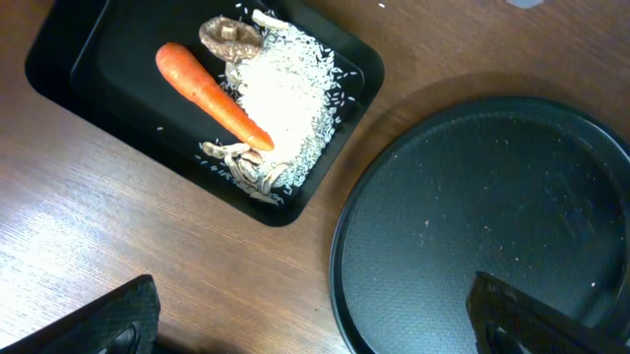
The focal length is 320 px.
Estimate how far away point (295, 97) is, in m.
0.32
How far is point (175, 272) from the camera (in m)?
0.34
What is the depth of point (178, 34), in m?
0.31
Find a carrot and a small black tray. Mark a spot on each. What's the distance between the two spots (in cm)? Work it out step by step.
Carrot: pixel (182, 70), depth: about 28.3 cm
Small black tray: pixel (93, 72), depth: about 30.7 cm
Difference in the image plane: about 9.8 cm
Depth difference = 30.7 - 28.3 = 2.4 cm
Total distance = sqrt(difference in the image plane^2 + depth difference^2) = sqrt(9.8^2 + 2.4^2) = 10.1 cm
